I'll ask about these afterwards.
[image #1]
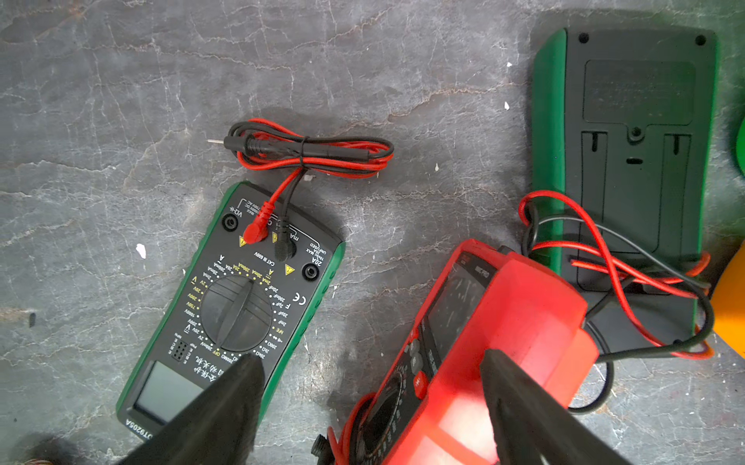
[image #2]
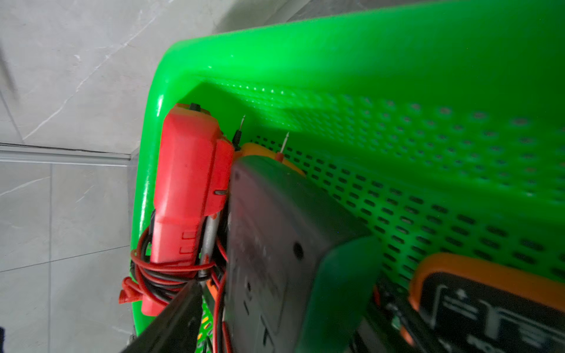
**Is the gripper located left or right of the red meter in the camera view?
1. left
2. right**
2. right

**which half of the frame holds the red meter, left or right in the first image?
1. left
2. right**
2. right

